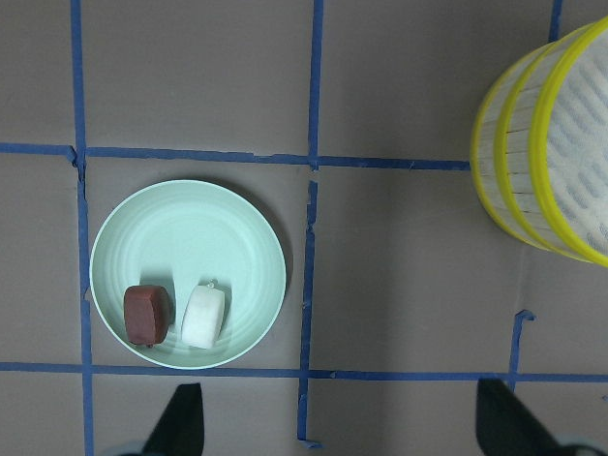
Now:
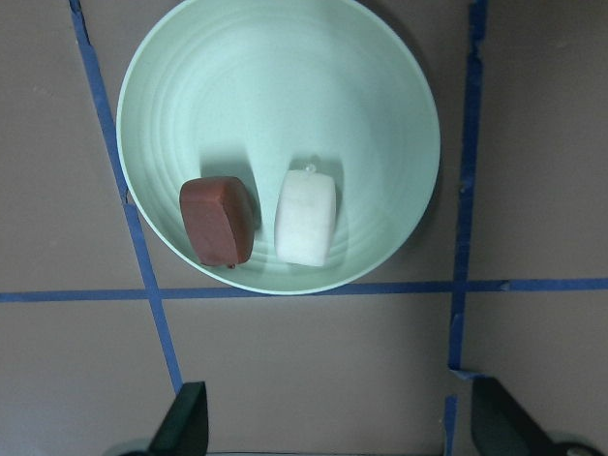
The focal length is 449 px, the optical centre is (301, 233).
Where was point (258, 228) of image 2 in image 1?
[172, 323]
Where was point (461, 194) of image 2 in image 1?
[303, 309]
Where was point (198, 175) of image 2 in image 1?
[138, 284]
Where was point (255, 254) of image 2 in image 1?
[167, 341]
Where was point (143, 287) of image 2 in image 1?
[80, 363]
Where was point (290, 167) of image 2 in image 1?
[198, 284]
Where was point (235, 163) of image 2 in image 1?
[163, 278]
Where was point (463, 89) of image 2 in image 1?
[303, 248]
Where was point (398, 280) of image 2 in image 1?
[264, 367]
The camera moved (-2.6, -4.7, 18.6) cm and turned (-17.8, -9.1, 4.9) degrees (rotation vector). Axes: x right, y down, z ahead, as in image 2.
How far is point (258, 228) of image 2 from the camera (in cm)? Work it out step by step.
Same point in image 1: (172, 323)
Lens distortion: small
Corrected for the turn = (172, 323) rotated by (17.8, 9.1, -4.9) degrees = (250, 189)
Shift in y = 189 - 228 = -39 px
Pixels from centre = 189 - 233 = -44 px
Depth = (focal length * move down - pixels from centre * move ahead) / shift = (449 * (-4.7) - (-44) * 18.6) / (-39) = (-2110.3 - (-818.4)) / (-39) = -1291.9 / (-39) = 33.1 cm
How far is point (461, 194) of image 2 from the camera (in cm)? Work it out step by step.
Same point in image 1: (303, 309)
Lens distortion: small
Corrected for the turn = (303, 309) rotated by (17.8, 9.1, -4.9) degrees = (376, 165)
Shift in x = 376 - 461 = -85 px
Pixels from centre = 376 - 301 = 75 px
Depth = (focal length * move right - pixels from centre * move ahead) / shift = (449 * (-2.6) - 75 * 18.6) / (-85) = (-1167.4 - 1395) / (-85) = -2562.4 / (-85) = 30.1 cm
